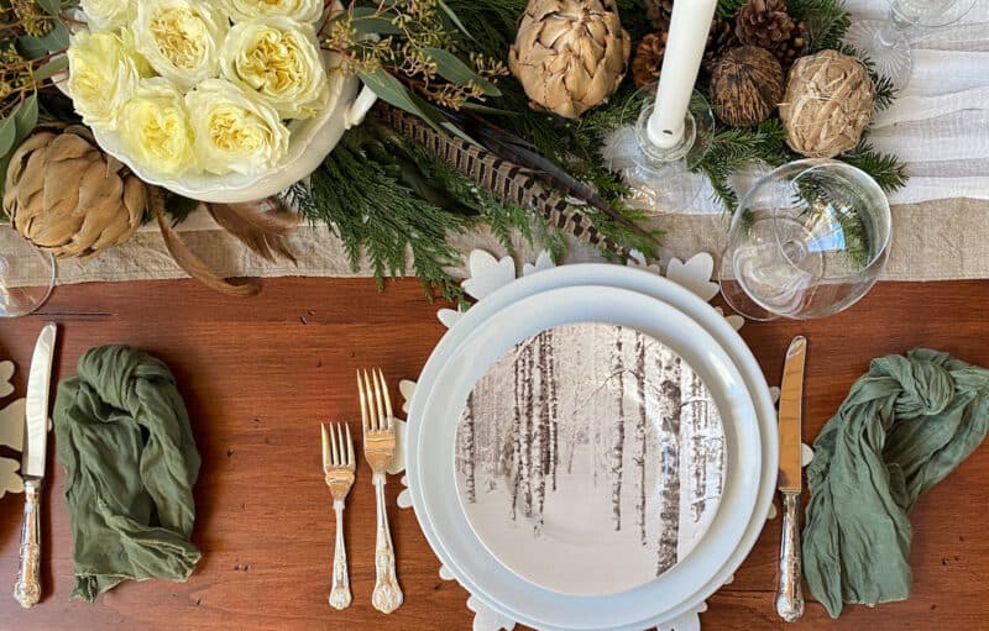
The green linen napkin at [126, 469] is roughly 0.113 m across.
The breadth of the white dinner plate at [591, 457] is about 0.254 m.
The gold-handled knife at [791, 482] is approximately 0.019 m in width.
The taupe feather at [502, 179] is approximately 0.028 m in width.
The estimated width of the silver dinner knife at [33, 467] is 0.020 m.
